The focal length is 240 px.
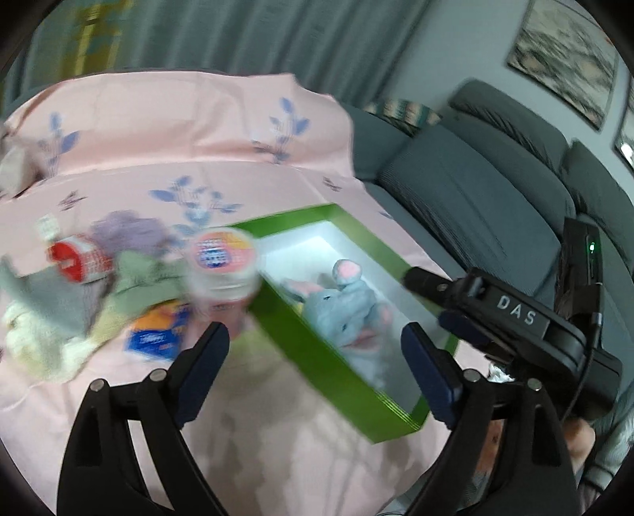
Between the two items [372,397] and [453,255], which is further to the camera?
[453,255]

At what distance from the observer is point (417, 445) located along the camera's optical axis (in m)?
0.199

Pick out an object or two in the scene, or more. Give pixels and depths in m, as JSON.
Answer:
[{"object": "round tub", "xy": [223, 262], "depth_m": 0.162}, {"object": "sofa", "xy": [474, 187], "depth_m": 0.631}]

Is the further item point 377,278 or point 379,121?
point 379,121

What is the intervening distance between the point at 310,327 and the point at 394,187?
2.318ft

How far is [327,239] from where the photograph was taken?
0.398 metres

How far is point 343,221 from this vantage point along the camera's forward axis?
37.5 cm

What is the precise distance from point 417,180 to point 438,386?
0.771 meters

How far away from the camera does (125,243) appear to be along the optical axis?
20.6 centimetres

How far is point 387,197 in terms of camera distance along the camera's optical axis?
759 millimetres

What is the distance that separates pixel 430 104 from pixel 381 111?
0.393 meters

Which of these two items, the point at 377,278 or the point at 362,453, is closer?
the point at 362,453

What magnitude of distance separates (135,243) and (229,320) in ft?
0.479

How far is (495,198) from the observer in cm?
60.0

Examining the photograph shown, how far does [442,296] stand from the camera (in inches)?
5.20

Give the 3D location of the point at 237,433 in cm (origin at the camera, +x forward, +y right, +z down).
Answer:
(16.0, -6.9, 14.9)

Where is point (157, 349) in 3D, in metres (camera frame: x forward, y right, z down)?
(0.163, -0.135, 0.076)

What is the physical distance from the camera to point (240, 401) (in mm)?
185
